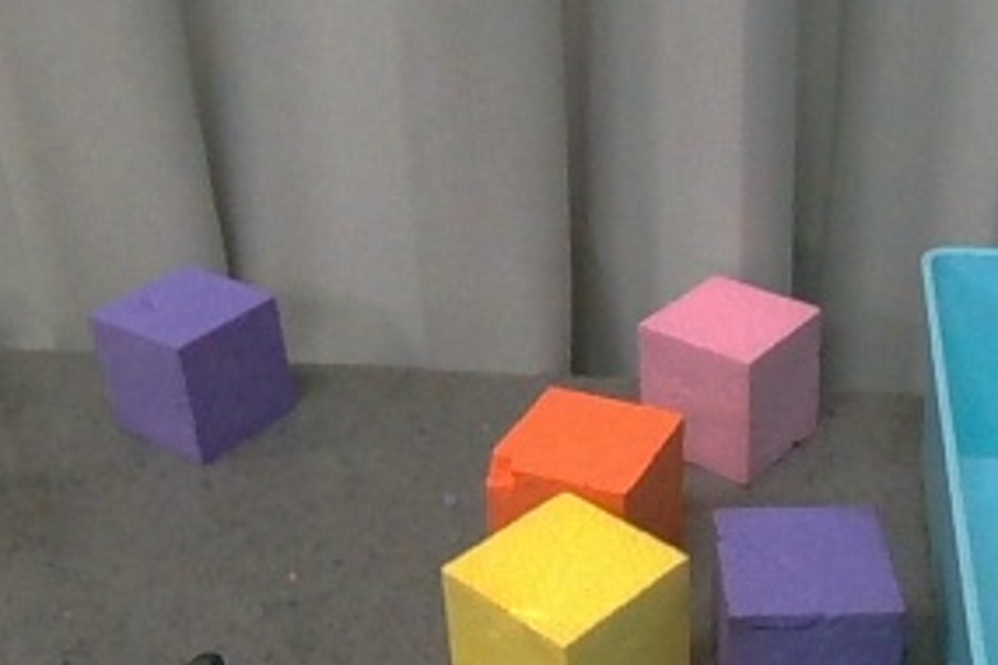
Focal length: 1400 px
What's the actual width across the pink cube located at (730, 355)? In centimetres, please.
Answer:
8.0 cm
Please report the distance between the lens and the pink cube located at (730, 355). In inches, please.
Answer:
23.6 in
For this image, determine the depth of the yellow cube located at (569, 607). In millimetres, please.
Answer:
448 mm
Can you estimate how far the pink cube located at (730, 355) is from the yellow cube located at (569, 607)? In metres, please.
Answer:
0.183 m
